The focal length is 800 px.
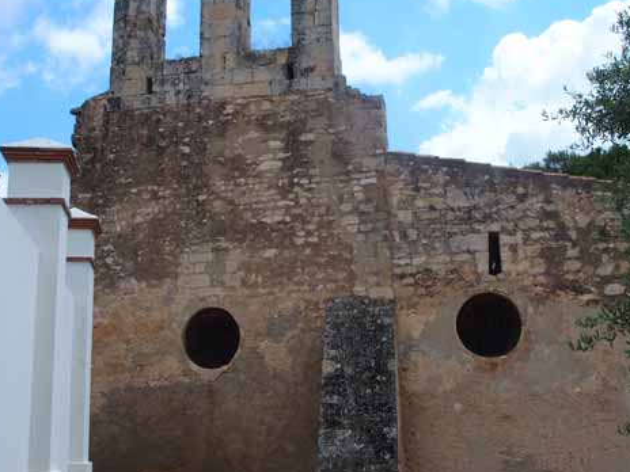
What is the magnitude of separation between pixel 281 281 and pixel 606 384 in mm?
3978

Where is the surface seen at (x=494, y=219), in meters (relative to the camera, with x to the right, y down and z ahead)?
(2.16, -0.20, 9.66)

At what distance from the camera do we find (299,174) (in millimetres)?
10460

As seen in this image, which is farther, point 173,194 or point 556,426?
point 173,194

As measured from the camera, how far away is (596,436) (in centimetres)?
883

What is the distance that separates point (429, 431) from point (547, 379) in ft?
4.78

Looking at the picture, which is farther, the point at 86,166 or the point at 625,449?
the point at 86,166

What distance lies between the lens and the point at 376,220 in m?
10.0

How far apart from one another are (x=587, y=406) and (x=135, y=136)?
6.80m

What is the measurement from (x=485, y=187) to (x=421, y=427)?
2.97 metres

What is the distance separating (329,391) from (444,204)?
2759 millimetres

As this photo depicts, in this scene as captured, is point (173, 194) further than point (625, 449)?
Yes

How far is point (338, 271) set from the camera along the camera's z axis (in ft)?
32.8

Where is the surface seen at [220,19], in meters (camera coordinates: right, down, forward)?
(-1.33, -3.05, 11.28)

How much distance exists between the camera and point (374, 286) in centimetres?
981

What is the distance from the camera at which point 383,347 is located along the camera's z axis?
902 centimetres

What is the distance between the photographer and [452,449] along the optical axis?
9005 mm

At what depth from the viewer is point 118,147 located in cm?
1116

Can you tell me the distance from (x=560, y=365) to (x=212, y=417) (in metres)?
4.13

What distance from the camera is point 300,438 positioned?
948cm

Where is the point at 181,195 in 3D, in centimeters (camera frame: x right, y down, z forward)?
(-180, -54, 1076)
